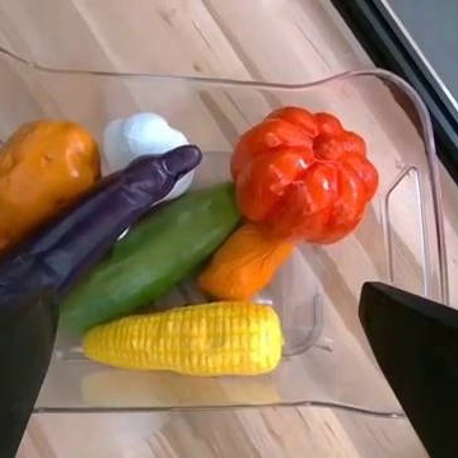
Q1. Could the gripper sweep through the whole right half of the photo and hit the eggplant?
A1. no

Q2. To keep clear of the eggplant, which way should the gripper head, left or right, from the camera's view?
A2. right

